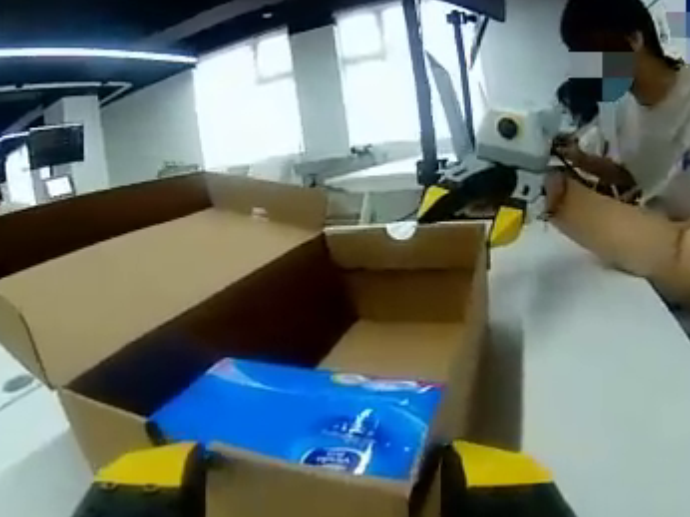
Query: How long would a straight line from the point at (429, 62) to the point at (32, 136) be?
[A] 1103.7 cm
[B] 307.9 cm
[C] 583.0 cm
Result: B
Query: how far between the point at (463, 196) and the point at (22, 64)
[A] 1053.7 cm
[B] 222.5 cm
[C] 484.2 cm
Result: C
Query: From where this photo was taken, how far away is the point at (397, 86)?
[A] 417.7 cm
[B] 1253.7 cm
[C] 723.7 cm
[D] 241.1 cm
Result: A
Query: Estimate the true distance between the point at (439, 192) and the point at (397, 86).
[A] 1806.2 cm
[B] 870.0 cm
[C] 419.0 cm
Result: C
Query: What distance separates the point at (429, 62) from the camera?
[A] 193.3 cm
[B] 865.1 cm
[C] 91.3 cm
[D] 408.9 cm
Result: C
Query: Which one is more distant from the lens: the point at (292, 444) or the point at (32, 136)?
[A] the point at (32, 136)
[B] the point at (292, 444)
Result: A
